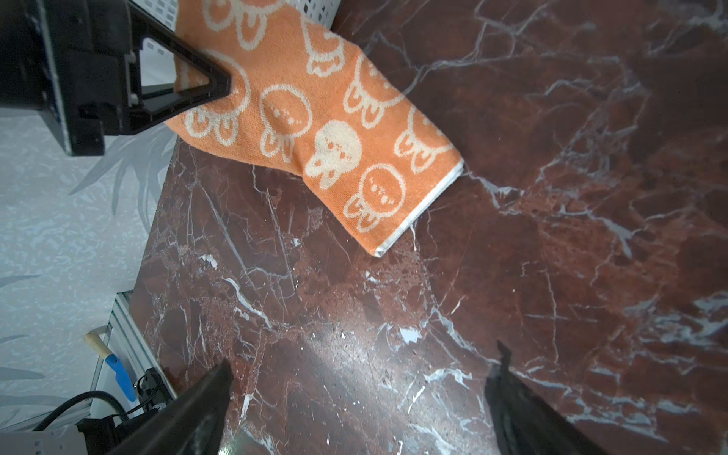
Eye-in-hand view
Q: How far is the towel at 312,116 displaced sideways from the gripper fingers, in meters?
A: About 0.033 meters to the left, I think.
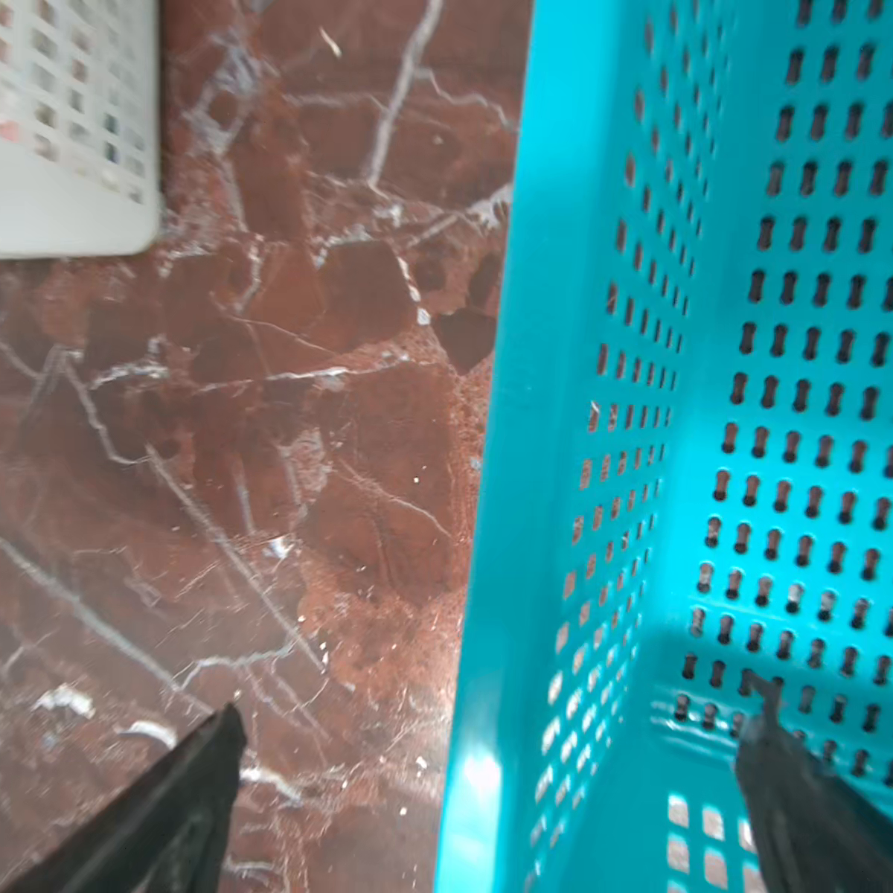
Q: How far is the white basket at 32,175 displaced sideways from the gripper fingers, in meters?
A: About 0.152 meters to the left, I think.
